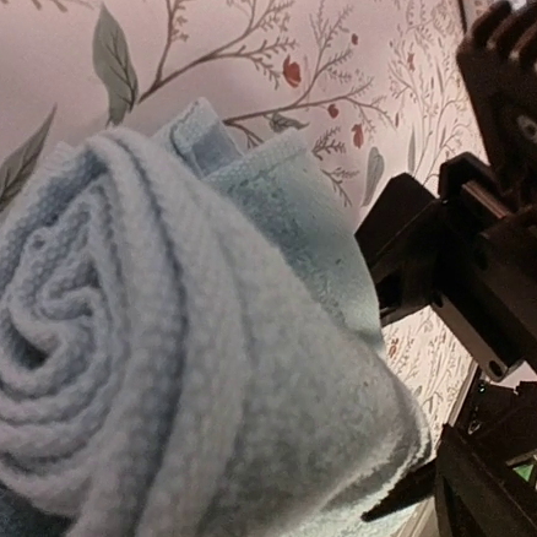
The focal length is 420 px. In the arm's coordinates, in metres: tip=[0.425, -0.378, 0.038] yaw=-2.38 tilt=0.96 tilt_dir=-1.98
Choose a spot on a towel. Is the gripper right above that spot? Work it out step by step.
Towel: at (159, 370)
Spot straight below the gripper: (179, 408)
Error right in the picture ≈ -0.033 m
Error up in the picture ≈ 0.035 m
Picture right, in the arm's axes = (cos(yaw), sin(yaw)) = (cos(-2.38), sin(-2.38)) = (-0.724, -0.690)
Picture up, in the arm's axes = (-sin(yaw), cos(yaw)) = (0.690, -0.724)
Move = error right × picture right + error up × picture up = -0.033 × (-0.724, -0.690) + 0.035 × (0.690, -0.724) = (0.048, -0.003) m
Target = tip + move = (0.425, -0.378) + (0.048, -0.003) = (0.473, -0.381) m
Distance to move = √(0.048² + (-0.003)²) = 0.048 m
Lined up (within 0.02 m)? 0.048 ≥ 0.02, so no
